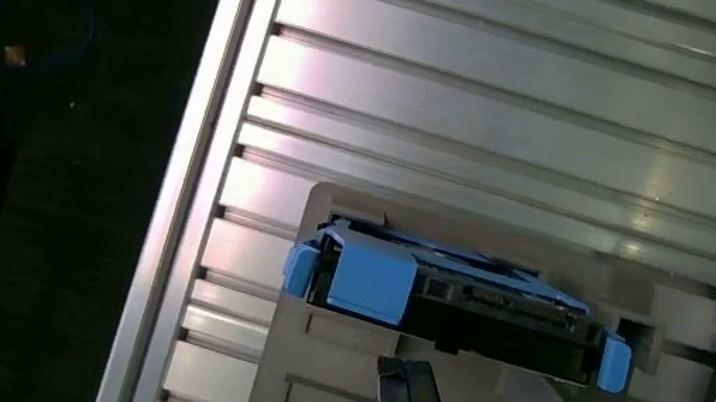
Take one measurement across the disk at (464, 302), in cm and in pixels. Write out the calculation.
Actual size ≈ 11.5 cm
Endpoints: (293, 248), (630, 356)
Apparent size = √((630 - 293)² + (356 - 248)²) = 354 px
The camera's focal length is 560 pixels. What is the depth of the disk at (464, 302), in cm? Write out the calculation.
Depth = focal length × actual size / apparent size = 560 × 11.5 / 354 = 18.2 cm
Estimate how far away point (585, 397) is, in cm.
33.6
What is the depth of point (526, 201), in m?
0.345
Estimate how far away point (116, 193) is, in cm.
114.0
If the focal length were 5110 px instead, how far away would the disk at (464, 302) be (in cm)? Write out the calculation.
Depth = focal length × actual size / apparent size = 5110 × 11.5 / 354 = 166.0 cm
